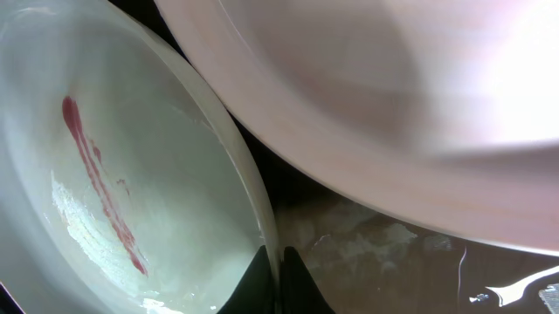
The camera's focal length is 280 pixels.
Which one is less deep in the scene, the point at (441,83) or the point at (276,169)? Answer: the point at (441,83)
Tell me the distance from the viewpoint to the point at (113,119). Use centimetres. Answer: 11.4 cm
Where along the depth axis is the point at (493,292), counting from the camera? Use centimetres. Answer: 9.2 cm
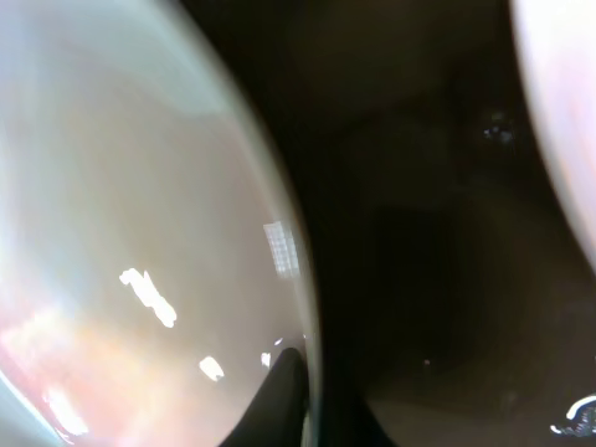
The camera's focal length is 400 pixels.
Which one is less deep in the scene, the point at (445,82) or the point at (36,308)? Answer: the point at (445,82)
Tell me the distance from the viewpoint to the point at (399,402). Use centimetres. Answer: 9.8 cm
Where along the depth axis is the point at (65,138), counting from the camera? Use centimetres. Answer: 11.1 cm
